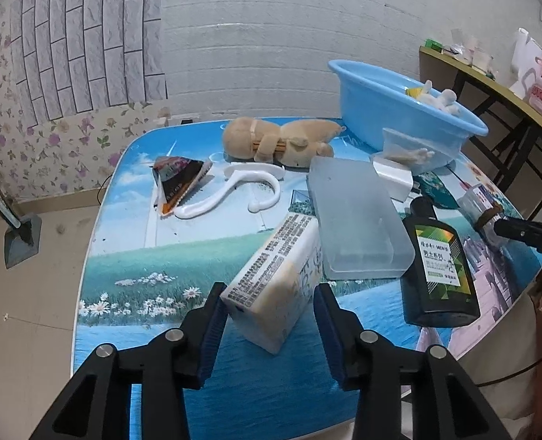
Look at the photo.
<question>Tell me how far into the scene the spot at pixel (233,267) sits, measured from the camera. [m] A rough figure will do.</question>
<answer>Estimated at 0.16 metres.</answer>
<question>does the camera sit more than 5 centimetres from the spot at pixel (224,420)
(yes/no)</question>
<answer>Yes.</answer>
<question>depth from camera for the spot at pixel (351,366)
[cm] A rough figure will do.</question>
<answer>That's 6 centimetres.</answer>
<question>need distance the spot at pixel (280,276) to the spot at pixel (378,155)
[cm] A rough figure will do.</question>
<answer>That's roughly 19 centimetres.</answer>
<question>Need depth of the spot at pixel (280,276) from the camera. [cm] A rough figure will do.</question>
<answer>Approximately 10 centimetres.</answer>
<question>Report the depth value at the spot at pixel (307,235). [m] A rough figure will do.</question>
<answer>0.12 metres or so.</answer>
